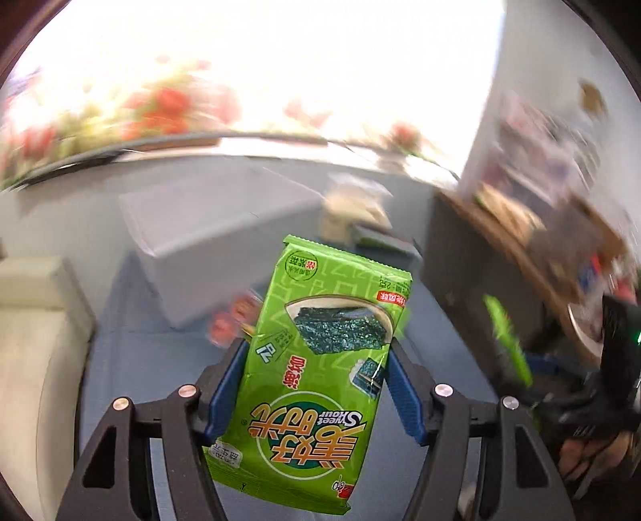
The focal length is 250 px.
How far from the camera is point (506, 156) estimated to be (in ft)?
2.088

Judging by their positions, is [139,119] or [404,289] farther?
[139,119]

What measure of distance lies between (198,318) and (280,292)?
0.264m

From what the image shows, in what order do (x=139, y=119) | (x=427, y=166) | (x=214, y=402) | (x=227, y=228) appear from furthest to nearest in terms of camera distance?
(x=427, y=166) → (x=139, y=119) → (x=227, y=228) → (x=214, y=402)

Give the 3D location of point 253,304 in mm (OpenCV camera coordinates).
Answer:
(-84, 37, 322)

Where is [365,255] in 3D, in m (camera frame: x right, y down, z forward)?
(0.097, -0.041, 0.476)

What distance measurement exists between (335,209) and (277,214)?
0.194m

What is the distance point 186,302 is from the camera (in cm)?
28.7

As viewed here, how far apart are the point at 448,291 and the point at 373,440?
46.84 inches

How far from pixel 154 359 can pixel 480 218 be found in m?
0.832

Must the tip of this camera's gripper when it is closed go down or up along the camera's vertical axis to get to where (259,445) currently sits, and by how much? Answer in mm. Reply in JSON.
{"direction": "down", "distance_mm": 38}

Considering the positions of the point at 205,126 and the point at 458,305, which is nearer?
the point at 205,126

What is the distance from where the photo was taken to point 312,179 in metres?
0.615

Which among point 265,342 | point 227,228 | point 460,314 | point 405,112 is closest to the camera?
point 265,342

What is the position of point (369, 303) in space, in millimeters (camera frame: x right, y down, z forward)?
(24, 12, 111)

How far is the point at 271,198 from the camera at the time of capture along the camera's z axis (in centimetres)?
49.6

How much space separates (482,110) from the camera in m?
0.544

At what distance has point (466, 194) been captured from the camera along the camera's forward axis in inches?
30.55

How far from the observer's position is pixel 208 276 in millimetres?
296

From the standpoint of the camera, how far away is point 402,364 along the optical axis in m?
0.095

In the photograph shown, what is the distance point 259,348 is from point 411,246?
0.430 meters

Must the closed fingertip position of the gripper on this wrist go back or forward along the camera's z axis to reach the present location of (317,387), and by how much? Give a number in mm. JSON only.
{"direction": "back", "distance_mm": 33}

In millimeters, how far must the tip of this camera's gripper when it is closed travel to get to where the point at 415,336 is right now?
298

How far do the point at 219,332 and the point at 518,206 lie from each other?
90.4cm

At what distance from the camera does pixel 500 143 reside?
2.084 ft

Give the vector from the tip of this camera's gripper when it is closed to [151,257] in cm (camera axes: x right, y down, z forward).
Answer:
(-18.6, -5.7, 10.2)
